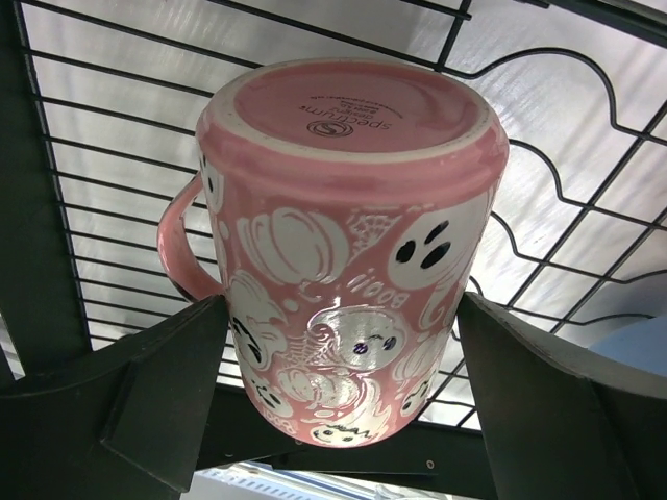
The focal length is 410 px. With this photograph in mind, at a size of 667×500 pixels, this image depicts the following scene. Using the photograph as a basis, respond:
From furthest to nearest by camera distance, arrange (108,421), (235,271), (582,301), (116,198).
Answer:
(582,301) > (116,198) > (235,271) > (108,421)

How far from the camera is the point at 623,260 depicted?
0.202 meters

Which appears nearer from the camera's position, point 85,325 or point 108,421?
point 108,421

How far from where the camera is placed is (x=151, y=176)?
183mm

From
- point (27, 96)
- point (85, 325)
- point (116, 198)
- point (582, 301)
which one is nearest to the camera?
point (27, 96)

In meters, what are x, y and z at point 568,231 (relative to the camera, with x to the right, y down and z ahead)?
(0.109, -0.009, 0.192)

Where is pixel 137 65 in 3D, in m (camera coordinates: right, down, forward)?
(-0.076, -0.070, 0.151)

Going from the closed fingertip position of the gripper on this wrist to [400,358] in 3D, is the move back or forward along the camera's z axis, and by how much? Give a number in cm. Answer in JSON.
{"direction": "back", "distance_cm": 3.1}

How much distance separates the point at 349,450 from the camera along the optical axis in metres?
0.278

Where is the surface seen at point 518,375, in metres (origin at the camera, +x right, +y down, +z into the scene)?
(0.043, 0.030, 0.097)

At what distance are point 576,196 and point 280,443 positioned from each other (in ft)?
0.744

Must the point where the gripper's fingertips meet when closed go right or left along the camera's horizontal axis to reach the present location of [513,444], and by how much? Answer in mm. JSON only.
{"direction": "right", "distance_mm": 42}

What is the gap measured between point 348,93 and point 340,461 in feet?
0.799

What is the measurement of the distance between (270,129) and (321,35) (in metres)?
0.070

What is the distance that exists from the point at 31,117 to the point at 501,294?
234 millimetres

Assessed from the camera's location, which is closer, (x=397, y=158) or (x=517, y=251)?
(x=397, y=158)

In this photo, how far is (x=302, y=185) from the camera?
83 millimetres

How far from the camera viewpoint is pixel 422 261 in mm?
96

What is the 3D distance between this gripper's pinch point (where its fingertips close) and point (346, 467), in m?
0.175

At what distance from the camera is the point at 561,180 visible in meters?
0.175

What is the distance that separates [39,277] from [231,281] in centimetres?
13.9

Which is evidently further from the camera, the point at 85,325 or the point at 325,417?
the point at 85,325

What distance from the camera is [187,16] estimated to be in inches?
5.52

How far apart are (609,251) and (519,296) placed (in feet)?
0.158

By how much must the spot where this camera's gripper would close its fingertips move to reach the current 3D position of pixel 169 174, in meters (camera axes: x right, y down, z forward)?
(-0.077, -0.053, 0.032)

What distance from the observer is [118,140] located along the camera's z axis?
0.171m

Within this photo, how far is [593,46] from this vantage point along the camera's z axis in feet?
0.460
